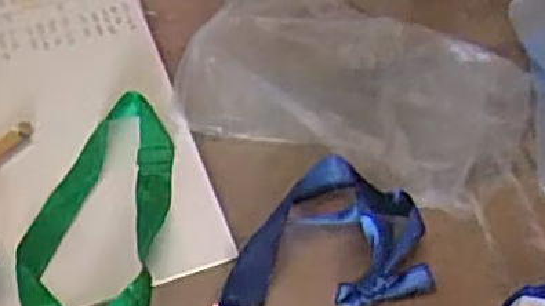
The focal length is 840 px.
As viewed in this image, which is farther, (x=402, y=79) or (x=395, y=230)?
(x=402, y=79)

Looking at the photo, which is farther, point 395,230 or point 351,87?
point 351,87

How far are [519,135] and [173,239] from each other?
0.265 m

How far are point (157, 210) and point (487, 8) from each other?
33.3 centimetres

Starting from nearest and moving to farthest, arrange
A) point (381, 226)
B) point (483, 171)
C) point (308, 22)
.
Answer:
point (381, 226) < point (483, 171) < point (308, 22)

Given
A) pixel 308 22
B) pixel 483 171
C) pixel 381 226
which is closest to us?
pixel 381 226

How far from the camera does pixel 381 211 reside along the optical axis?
0.554 metres

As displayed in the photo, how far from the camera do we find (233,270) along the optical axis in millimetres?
548

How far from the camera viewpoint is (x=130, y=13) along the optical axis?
701 mm

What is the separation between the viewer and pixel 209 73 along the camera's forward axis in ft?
2.168

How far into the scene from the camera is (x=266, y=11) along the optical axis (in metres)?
0.681

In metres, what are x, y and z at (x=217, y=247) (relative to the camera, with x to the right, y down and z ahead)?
(-0.037, 0.064, 0.564)

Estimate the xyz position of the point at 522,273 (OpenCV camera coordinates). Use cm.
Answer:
(16.3, 7.9, 55.1)

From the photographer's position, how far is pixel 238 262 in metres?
0.551

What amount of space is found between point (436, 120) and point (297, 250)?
136mm

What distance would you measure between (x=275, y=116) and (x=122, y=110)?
115 mm

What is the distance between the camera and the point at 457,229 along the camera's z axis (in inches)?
22.30

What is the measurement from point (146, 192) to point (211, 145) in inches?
2.61

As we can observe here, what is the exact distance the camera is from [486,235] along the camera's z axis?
1.865ft

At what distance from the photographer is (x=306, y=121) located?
60.2 centimetres

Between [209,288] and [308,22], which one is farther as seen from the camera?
[308,22]

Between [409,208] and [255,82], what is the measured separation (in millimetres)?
153

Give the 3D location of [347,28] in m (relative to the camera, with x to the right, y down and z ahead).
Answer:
(0.058, -0.098, 0.665)
